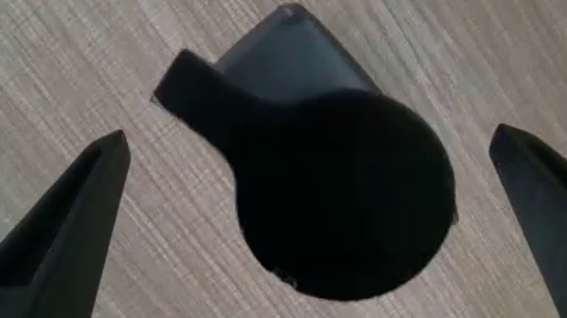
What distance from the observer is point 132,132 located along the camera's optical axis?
0.18 meters

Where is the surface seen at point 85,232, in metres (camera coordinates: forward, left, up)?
(0.091, 0.040, -0.015)

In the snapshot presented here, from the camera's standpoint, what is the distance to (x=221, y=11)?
174 mm

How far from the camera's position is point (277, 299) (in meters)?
0.19

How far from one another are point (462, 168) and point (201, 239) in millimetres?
108

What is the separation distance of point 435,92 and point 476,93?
0.051ft

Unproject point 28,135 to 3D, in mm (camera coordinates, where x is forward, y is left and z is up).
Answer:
(180, 102, 9)

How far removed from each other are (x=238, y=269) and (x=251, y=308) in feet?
0.06

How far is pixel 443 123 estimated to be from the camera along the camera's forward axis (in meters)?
0.18

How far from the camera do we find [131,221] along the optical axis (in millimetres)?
185

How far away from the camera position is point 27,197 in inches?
7.24

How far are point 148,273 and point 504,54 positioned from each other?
16.5cm

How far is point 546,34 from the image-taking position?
176 mm

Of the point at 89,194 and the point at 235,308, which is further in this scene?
the point at 235,308

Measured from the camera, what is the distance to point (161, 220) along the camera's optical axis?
0.606ft

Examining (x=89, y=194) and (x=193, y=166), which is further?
(x=193, y=166)

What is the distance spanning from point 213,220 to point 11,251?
108 millimetres

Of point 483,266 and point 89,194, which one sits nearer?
point 89,194

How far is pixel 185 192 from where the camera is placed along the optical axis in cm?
18.3

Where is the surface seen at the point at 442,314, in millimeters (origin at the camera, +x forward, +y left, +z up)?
(190, -66, -64)

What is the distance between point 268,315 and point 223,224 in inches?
1.70
